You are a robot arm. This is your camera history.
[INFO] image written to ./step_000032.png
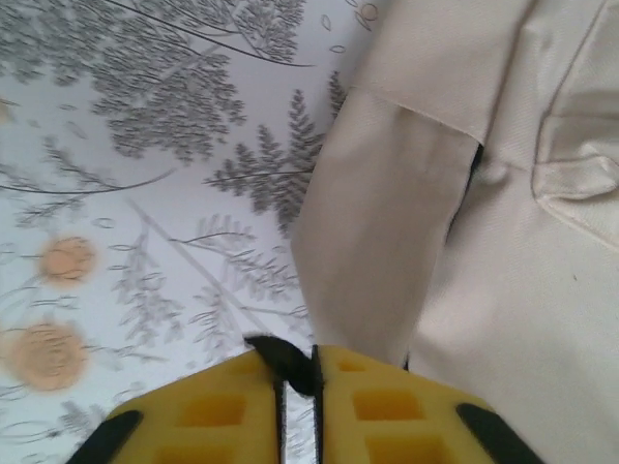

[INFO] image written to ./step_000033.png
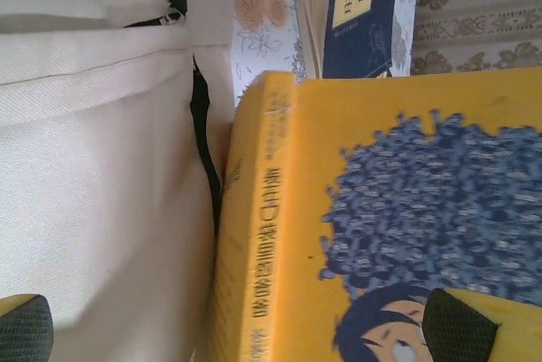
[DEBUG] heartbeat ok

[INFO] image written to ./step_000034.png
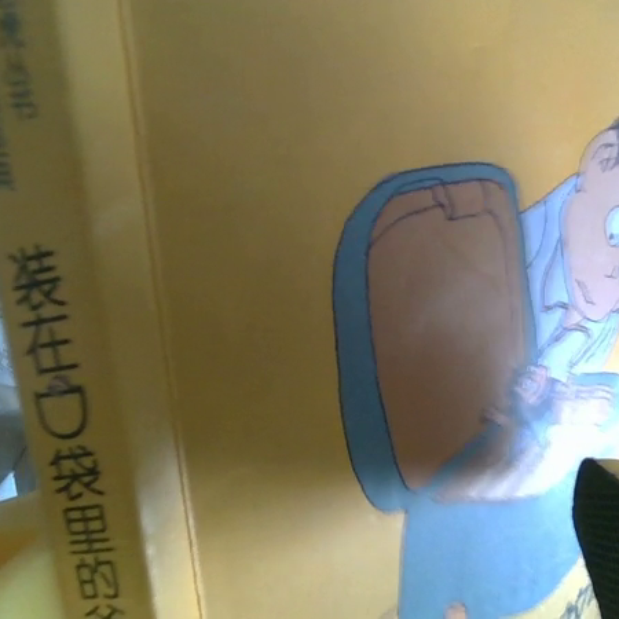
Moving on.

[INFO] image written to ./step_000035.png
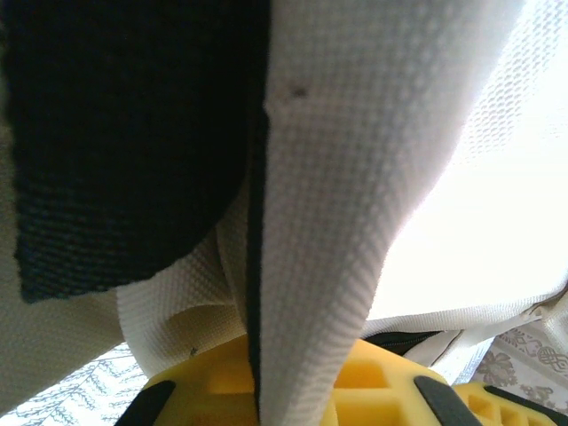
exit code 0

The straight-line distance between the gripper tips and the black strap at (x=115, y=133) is 70 mm.
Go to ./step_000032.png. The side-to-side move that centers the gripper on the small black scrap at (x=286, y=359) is 3 mm to the left.
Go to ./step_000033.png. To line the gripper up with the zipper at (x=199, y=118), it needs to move 23 mm to the left.
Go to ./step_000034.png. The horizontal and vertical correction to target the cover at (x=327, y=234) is 6 mm to the left and 48 mm up.
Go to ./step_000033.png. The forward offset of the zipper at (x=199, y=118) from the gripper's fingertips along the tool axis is 173 mm.
